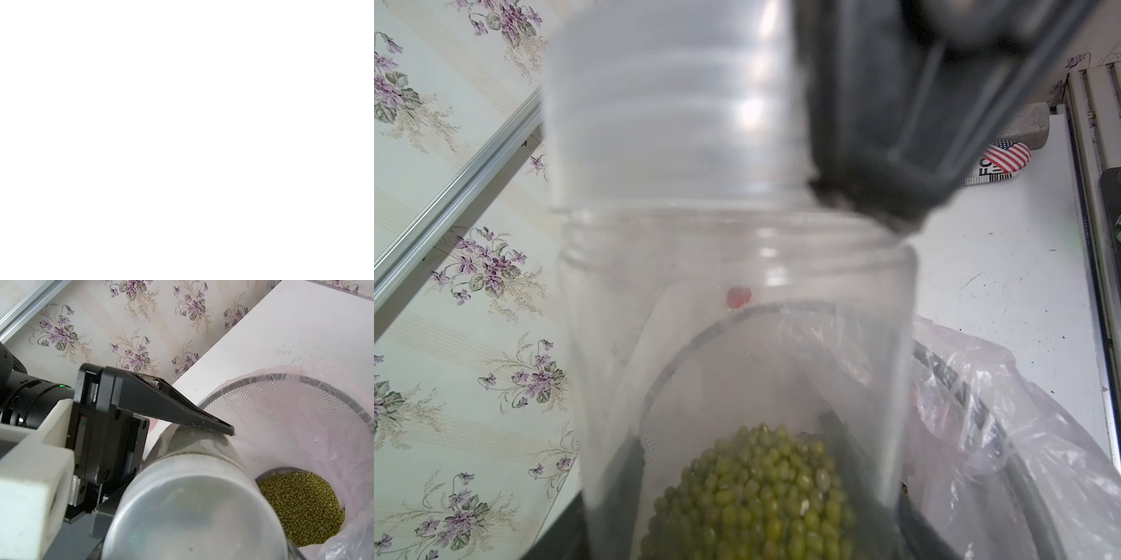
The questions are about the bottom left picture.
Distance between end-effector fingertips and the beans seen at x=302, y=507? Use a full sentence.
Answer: Measured at the fingertips, my distance to the beans seen at x=302, y=507 is 39.6 cm.
